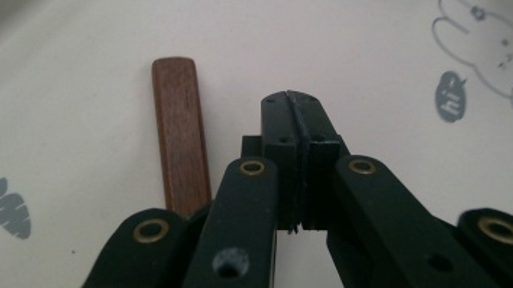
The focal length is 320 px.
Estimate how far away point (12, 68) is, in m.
0.109
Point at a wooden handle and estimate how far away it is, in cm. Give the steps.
Position in the image: (181, 133)
Endpoints: (159, 138), (203, 133)
Apparent size = √((203 − 159)² + (138 − 133)²) = 44 px
Physical size ≈ 1.5 cm
Distance = focal length × physical size ÷ apparent size = 320 × 1.5 ÷ 44 = 10.9 cm
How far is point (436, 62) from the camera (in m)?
0.168
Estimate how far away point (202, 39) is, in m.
0.134
